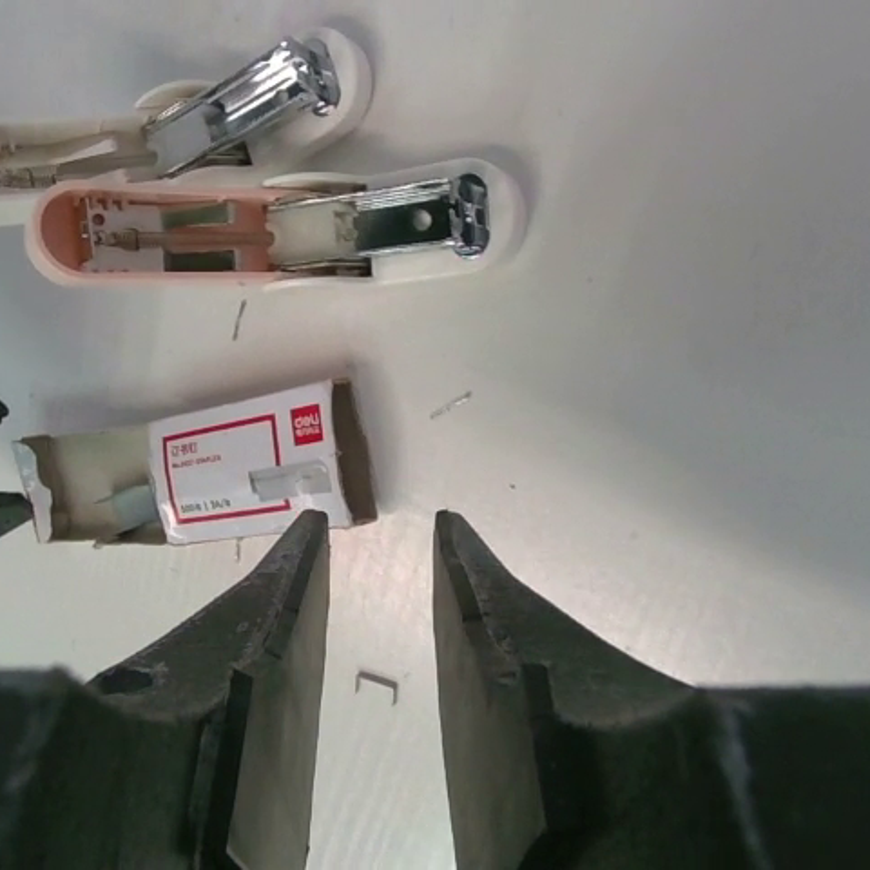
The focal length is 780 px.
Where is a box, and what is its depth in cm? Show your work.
Pixel: (256, 461)
Edge pixels: (184, 415), (207, 538)
Size in the image = √((207 - 184)² + (538 - 415)²) = 125 px
Physical size ≈ 3.6 cm
Depth = focal length · physical size / size in the image = 780 · 3.6 / 125 = 22.5 cm
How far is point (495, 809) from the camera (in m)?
0.062
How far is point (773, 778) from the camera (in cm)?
3.1
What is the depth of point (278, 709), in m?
0.072
